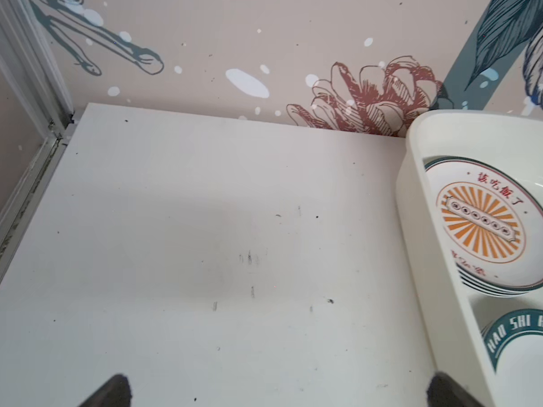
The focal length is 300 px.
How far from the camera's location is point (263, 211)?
1.226ft

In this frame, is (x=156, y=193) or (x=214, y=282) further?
(x=156, y=193)

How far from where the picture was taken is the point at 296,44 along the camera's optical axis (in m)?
0.397

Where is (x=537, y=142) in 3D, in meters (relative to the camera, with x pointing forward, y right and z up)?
(0.416, 0.370, 0.079)

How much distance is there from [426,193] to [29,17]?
0.475m

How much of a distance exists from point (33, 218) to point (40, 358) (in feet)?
0.466

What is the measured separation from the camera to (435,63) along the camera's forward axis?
1.371 feet

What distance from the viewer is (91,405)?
0.077 m

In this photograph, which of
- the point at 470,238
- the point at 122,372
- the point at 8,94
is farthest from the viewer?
the point at 8,94

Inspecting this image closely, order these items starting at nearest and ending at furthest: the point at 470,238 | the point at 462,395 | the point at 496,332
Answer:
the point at 462,395
the point at 496,332
the point at 470,238

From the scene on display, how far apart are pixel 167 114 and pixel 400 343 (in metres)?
0.406

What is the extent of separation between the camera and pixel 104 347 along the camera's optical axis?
0.882 feet

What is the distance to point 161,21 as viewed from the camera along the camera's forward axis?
14.70 inches

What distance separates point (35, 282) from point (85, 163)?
14.5 cm

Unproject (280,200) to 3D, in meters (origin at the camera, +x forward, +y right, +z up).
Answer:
(0.386, 0.012, 0.003)

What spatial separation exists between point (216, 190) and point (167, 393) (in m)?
0.211

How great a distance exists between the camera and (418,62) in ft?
1.370

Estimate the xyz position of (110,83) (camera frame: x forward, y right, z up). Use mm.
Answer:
(429, -222, 154)

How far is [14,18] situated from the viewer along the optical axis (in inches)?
13.83

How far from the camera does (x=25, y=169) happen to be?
0.415m

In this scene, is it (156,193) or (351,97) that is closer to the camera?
(156,193)

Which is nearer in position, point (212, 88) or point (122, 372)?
point (122, 372)

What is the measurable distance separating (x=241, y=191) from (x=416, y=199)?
203 millimetres
